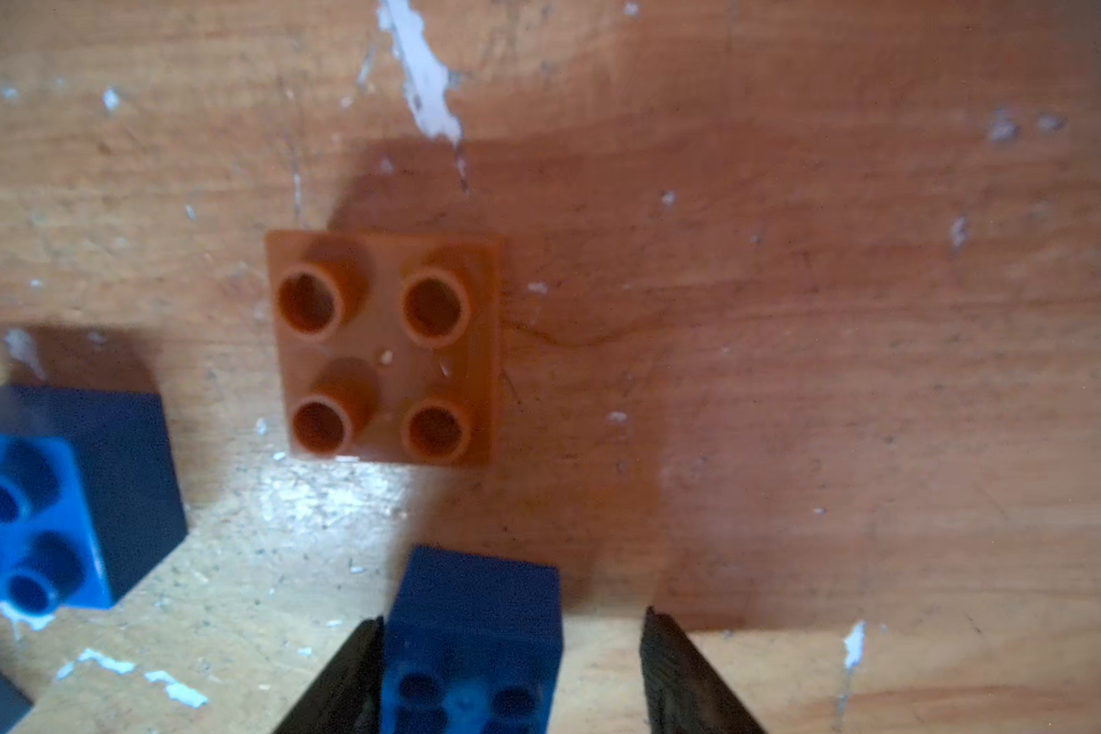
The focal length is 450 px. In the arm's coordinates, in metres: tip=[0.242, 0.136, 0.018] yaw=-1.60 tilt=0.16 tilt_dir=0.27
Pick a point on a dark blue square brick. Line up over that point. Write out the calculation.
Dark blue square brick: at (472, 628)
Where the gripper would land: (518, 641)
Gap right in the image ≈ -0.007 m
Gap up in the image ≈ 0.015 m
Image right, in the arm's axes = (cos(yaw), sin(yaw)) = (cos(-1.60), sin(-1.60)) = (-0.029, -1.000)
Image up, in the arm's axes = (-sin(yaw), cos(yaw)) = (1.000, -0.029)
Move = gap right × image right + gap up × image up = -0.007 × (-0.029, -1.000) + 0.015 × (1.000, -0.029) = (0.015, 0.007) m
Target = tip + move = (0.242, 0.136) + (0.015, 0.007) = (0.257, 0.143) m
Distance to move = √(0.015² + 0.007²) = 0.017 m
Lined up before the move (within 0.02 m)? 0.017 < 0.02, so yes
